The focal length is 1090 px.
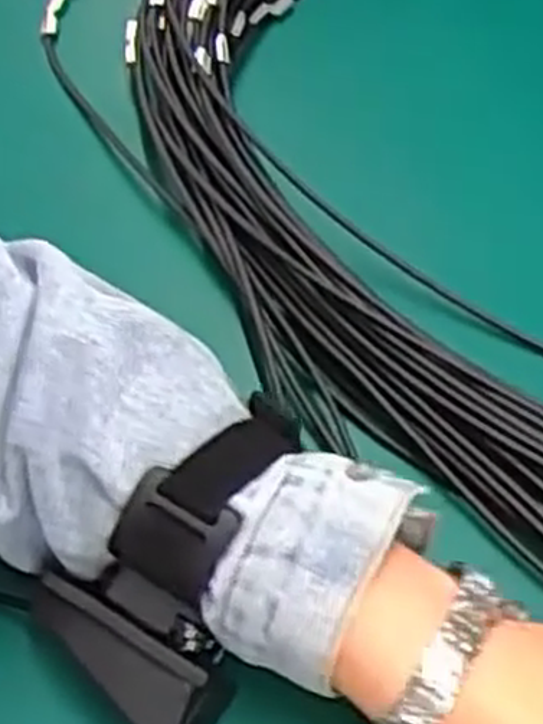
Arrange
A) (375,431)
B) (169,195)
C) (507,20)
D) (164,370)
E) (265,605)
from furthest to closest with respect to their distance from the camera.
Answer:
(507,20) → (169,195) → (375,431) → (164,370) → (265,605)

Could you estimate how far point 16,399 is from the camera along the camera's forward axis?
0.336 meters

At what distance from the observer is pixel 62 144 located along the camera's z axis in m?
0.847

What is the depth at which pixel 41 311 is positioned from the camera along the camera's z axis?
0.347 meters

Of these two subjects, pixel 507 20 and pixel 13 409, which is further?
pixel 507 20

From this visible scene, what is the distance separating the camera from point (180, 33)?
53.0cm

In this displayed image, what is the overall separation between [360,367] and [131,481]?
13.6cm

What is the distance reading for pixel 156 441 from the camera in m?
0.341

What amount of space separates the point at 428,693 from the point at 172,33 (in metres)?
0.352

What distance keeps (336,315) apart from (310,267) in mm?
24

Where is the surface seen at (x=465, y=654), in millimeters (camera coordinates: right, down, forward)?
(54, 82, 306)

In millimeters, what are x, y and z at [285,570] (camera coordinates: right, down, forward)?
(4, 60, 316)

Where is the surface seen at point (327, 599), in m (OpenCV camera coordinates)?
(0.016, 0.068, 0.313)

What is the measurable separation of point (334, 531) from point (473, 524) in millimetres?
112

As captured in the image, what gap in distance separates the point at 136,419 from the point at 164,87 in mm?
226

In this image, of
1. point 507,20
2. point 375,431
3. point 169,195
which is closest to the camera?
point 375,431

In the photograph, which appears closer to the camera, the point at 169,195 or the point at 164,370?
the point at 164,370

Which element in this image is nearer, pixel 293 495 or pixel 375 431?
pixel 293 495

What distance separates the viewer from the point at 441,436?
0.427 metres

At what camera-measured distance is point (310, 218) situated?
1.565ft

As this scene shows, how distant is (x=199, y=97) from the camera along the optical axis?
504 millimetres

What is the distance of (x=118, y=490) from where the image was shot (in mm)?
337

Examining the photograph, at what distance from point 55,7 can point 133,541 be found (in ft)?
1.159
